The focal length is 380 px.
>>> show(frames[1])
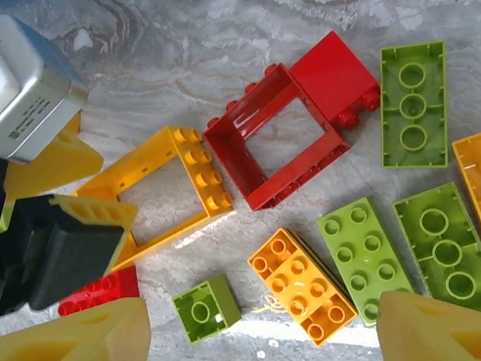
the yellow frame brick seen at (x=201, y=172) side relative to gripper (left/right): Left.
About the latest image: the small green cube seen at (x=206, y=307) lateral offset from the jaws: Left: 33 millimeters.
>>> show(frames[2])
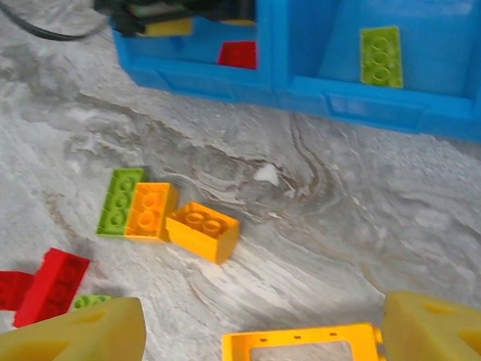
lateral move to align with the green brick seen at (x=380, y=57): Right: 103 millimeters.
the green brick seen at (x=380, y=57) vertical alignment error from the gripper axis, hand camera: Up: 20 millimeters.
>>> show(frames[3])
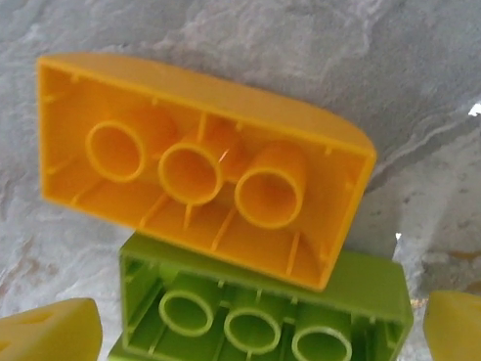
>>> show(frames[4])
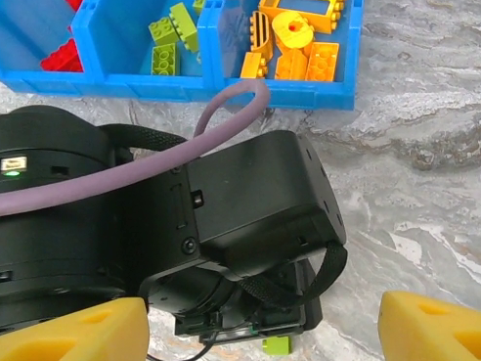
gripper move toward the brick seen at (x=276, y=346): Right: 16 millimeters, down: 215 millimeters and forward: 168 millimeters.
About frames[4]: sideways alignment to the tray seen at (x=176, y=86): Left: 93 millimeters.
